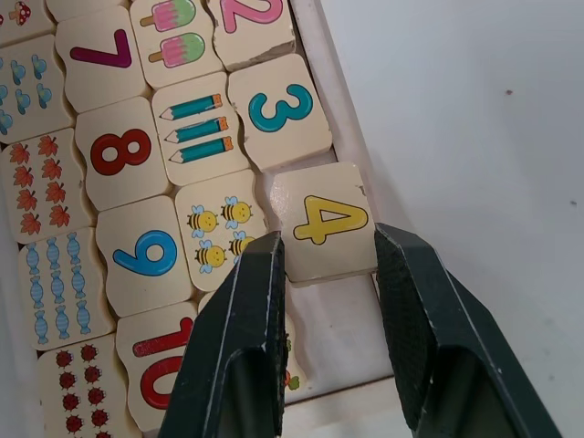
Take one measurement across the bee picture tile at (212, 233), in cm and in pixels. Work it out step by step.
Physical span: about 2.7 cm
Endpoints: (184, 241), (265, 221)
Span in pixels = sqrt((265 - 184)^2 + (241 - 221)^2) = 83 px
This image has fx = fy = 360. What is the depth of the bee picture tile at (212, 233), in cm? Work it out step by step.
Depth = focal length * physical span / span in pixels = 360 * 2.7 / 83 = 11.7 cm
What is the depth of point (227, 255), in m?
0.115
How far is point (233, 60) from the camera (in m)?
0.120
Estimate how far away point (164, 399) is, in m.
0.111
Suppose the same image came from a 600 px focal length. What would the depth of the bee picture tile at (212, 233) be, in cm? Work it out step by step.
Depth = focal length * physical span / span in pixels = 600 * 2.7 / 83 = 19.5 cm
